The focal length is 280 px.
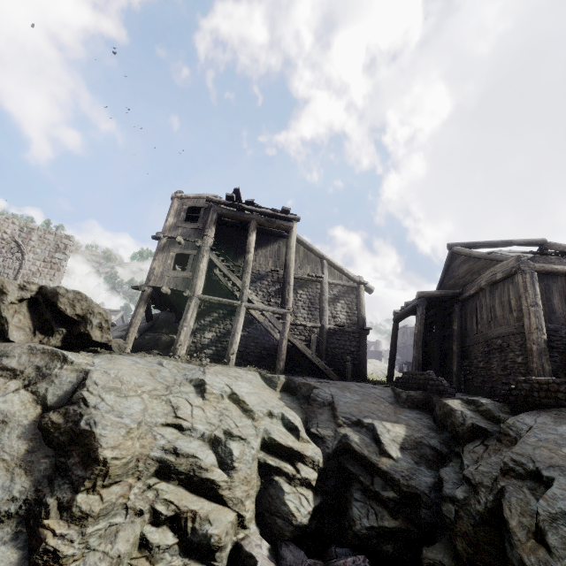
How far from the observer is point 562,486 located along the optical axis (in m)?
4.59

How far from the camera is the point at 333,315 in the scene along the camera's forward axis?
674 inches

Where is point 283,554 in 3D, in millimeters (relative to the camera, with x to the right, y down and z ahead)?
(11, 6667, 6961)

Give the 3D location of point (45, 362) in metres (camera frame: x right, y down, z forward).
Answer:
(-6.24, 2.08, 7.44)

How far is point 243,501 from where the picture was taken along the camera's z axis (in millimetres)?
7328

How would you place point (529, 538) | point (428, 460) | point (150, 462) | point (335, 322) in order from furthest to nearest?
point (335, 322)
point (428, 460)
point (150, 462)
point (529, 538)

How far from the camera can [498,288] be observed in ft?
40.9

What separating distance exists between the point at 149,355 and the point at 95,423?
487cm

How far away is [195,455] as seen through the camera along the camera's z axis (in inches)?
279

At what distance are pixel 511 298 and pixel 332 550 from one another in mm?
10962

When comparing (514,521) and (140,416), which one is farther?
(140,416)

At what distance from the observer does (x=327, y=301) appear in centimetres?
1723

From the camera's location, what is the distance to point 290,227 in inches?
628

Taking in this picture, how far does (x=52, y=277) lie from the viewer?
2025 centimetres

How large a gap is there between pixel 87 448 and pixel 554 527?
8.31 m

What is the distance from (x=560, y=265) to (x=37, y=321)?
18689 mm

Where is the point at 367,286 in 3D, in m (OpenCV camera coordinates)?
(5.39, 0.25, 18.05)

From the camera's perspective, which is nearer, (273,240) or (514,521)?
(514,521)

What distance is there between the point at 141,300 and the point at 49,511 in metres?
8.83

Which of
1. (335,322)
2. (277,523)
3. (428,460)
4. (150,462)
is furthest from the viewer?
(335,322)

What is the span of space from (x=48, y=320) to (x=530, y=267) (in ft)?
56.6

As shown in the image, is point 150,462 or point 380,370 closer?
point 150,462

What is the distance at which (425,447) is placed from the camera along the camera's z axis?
868cm
